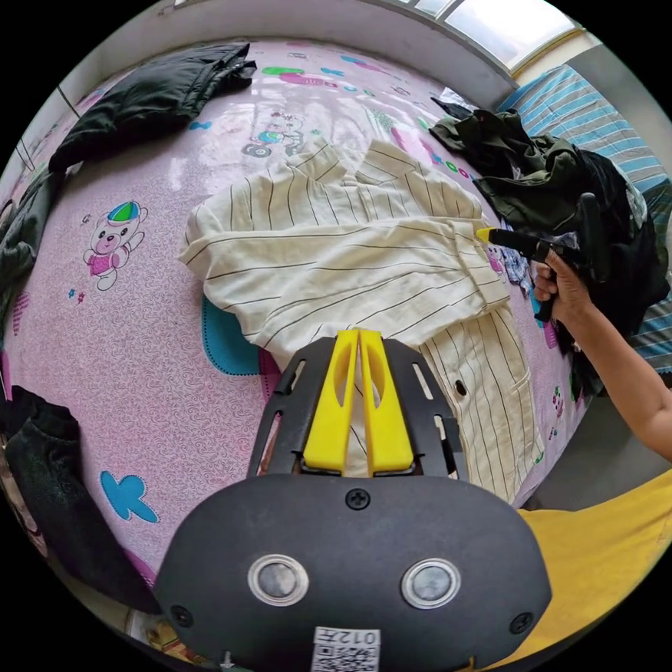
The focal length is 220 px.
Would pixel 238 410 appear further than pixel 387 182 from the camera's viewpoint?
No

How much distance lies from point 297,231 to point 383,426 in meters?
0.206

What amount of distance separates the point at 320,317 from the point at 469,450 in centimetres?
27.9

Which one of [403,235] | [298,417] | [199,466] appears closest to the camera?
[298,417]

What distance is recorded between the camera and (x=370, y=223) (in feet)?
0.852

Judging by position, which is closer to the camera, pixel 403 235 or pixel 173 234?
pixel 173 234

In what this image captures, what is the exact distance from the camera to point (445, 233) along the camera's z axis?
29.3cm

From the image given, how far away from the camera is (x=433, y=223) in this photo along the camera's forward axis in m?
0.285

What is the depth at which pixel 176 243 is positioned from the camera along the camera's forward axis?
203mm

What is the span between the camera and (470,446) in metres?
0.251

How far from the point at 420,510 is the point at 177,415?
236 mm

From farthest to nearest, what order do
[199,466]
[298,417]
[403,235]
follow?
[403,235] → [199,466] → [298,417]

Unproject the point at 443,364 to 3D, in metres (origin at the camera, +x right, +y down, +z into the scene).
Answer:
(0.138, 0.037, 0.256)

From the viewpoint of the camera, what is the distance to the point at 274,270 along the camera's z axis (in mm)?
196

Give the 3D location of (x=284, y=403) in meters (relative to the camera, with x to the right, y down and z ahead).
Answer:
(-0.020, 0.026, 0.080)

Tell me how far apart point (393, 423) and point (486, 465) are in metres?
0.357

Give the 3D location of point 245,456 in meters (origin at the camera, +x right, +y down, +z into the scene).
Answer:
(-0.097, 0.125, 0.197)

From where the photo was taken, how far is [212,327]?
207 millimetres

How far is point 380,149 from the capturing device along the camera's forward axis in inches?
10.68

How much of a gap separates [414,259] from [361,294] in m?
0.100

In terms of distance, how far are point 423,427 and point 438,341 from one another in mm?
219

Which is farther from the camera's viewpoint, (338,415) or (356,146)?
(356,146)

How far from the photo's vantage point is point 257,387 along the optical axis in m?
0.212
